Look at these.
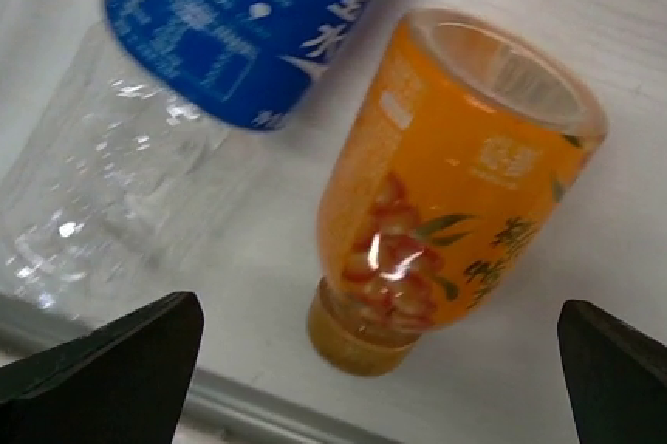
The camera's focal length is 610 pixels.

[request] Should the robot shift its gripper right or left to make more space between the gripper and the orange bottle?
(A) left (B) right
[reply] (A) left
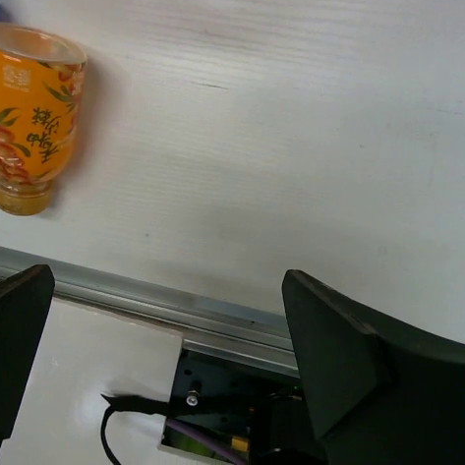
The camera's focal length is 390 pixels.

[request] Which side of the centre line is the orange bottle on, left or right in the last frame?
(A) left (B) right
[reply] (A) left
